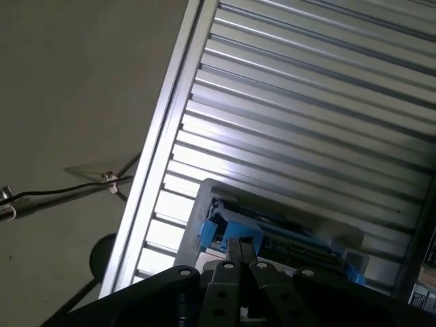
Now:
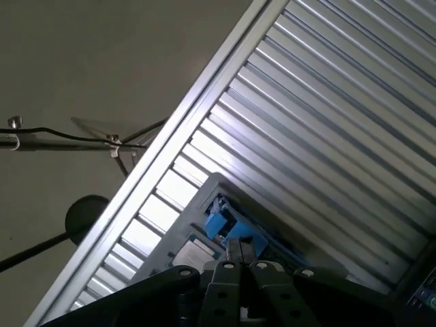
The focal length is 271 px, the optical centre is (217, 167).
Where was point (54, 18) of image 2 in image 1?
[17, 80]
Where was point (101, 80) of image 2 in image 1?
[80, 124]
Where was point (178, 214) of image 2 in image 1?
[183, 230]
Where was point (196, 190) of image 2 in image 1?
[193, 201]
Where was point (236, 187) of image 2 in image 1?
[230, 186]
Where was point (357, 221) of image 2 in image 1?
[357, 182]
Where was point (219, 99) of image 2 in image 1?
[186, 108]
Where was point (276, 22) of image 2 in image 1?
[216, 18]
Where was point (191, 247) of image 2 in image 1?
[205, 258]
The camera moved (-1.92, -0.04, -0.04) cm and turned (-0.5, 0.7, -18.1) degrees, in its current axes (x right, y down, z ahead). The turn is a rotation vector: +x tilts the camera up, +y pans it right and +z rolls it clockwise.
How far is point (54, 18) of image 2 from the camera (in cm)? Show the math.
Match in image 1: (17, 80)
Lens distortion: small
With the camera's turn undone = (17, 80) rotated by (0.5, -0.7, 18.1) degrees = (49, 18)
Disparity in x = 49 − 54 = -5 px, too small to triangulate
Estimated depth ≈ 114.6 cm
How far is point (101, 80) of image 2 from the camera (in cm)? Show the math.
Match in image 1: (80, 124)
Lens distortion: small
With the camera's turn undone = (80, 124) rotated by (0.5, -0.7, 18.1) degrees = (96, 80)
Disparity in x = 96 − 101 = -5 px, too small to triangulate
Estimated depth ≈ 114.6 cm
